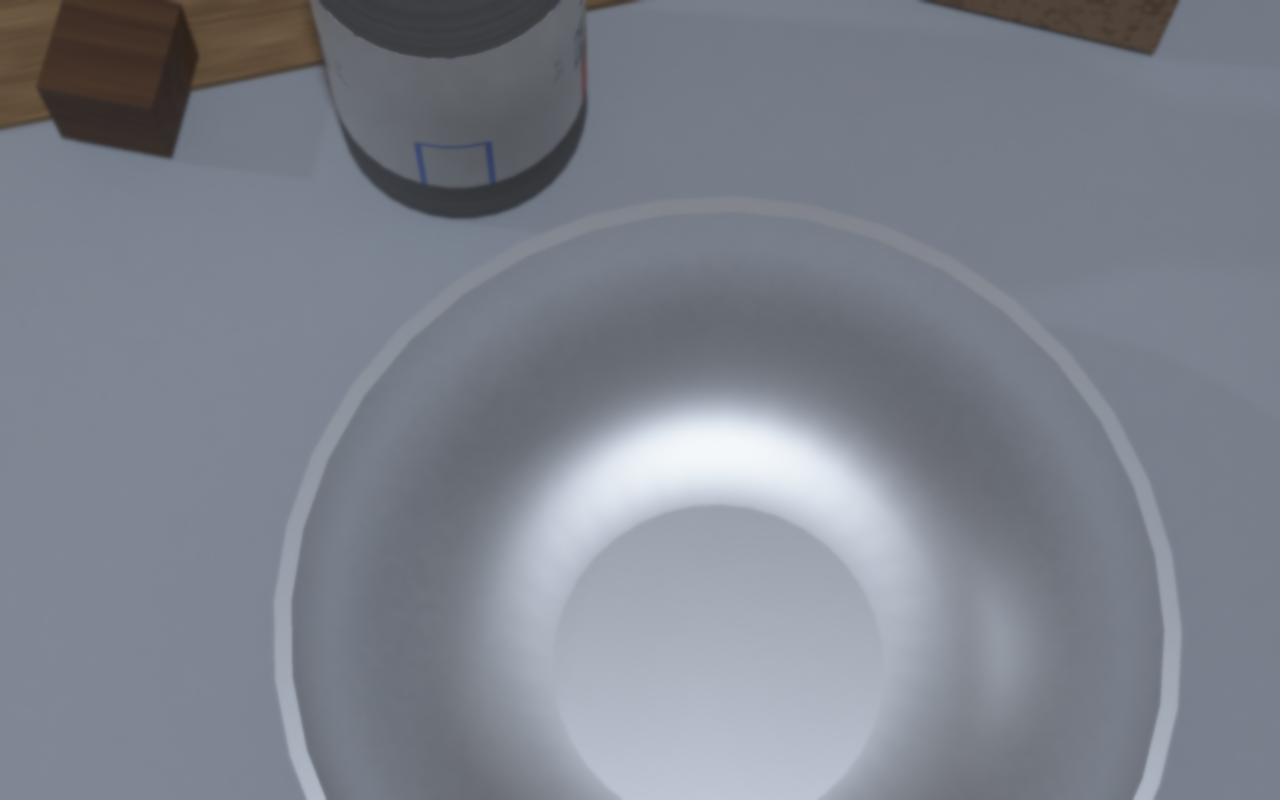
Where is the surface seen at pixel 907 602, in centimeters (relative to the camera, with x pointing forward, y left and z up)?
(47.3, -5.1, -3.8)

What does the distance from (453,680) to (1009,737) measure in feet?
0.34

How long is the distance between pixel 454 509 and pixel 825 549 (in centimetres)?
7.1

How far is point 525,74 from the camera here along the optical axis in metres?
0.45

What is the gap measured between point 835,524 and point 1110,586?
56mm

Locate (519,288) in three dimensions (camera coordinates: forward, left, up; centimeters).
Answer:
(46.0, 2.2, 2.1)

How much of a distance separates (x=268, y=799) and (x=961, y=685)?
5.15 inches

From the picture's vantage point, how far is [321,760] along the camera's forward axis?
16.99 inches

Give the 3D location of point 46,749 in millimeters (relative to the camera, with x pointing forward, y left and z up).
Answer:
(467, 111, -65)

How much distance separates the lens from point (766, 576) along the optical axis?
1.558 ft

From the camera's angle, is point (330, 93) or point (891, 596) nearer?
point (891, 596)

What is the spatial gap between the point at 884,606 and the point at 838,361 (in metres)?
0.05

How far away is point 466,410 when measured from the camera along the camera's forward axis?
46.8 centimetres

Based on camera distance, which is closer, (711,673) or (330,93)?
(711,673)

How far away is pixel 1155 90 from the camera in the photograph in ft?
1.68

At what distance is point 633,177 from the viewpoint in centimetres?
50.5

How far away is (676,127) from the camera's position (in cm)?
50.8

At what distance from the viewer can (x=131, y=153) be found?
50.5 cm

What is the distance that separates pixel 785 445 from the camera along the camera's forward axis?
1.581 feet

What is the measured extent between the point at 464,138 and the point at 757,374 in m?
0.07

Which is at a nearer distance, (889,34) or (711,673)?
(711,673)
